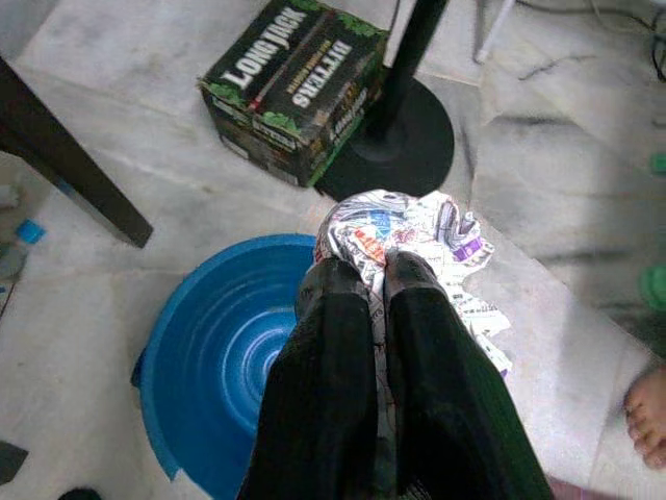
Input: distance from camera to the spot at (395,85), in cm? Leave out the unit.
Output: 60
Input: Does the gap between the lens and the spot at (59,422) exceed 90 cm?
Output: no
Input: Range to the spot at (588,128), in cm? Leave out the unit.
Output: 84
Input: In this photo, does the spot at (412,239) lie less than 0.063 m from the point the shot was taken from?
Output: no
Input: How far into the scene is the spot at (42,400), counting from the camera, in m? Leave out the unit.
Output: 0.59
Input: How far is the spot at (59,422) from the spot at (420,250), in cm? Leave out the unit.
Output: 67
